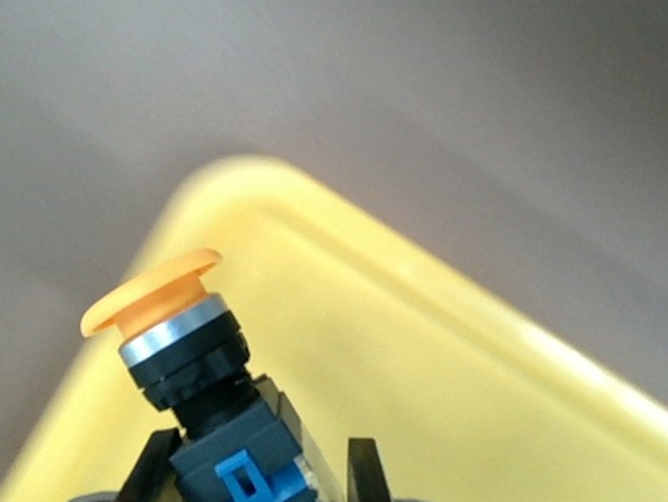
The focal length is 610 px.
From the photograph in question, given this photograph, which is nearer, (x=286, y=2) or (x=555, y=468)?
(x=286, y=2)

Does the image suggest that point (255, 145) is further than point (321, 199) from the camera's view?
Yes

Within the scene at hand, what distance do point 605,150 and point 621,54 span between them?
0.040 m

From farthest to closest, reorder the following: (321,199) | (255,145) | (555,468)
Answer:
(555,468)
(255,145)
(321,199)

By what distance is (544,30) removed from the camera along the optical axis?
25.3 centimetres

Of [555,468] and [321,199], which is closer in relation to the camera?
[321,199]

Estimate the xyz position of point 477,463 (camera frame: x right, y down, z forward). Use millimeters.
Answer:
(64, 96, 277)

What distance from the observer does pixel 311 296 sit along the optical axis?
26.4 cm

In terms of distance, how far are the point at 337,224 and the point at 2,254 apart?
149 millimetres

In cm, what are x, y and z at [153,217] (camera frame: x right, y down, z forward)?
(-7.8, -1.4, 25.8)

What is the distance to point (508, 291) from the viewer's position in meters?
0.267

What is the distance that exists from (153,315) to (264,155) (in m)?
0.123

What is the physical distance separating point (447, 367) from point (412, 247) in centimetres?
6.6

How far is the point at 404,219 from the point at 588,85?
0.094 metres

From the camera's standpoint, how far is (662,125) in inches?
10.23

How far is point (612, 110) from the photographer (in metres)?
0.258

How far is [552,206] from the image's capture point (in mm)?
263

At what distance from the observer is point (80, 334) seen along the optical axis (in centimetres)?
26.5

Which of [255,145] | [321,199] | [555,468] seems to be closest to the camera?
[321,199]

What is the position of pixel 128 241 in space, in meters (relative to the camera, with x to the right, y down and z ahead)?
(-0.089, -0.004, 0.260)

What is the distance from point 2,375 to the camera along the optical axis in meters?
0.266

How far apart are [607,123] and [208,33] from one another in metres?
0.171

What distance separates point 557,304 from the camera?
268 millimetres
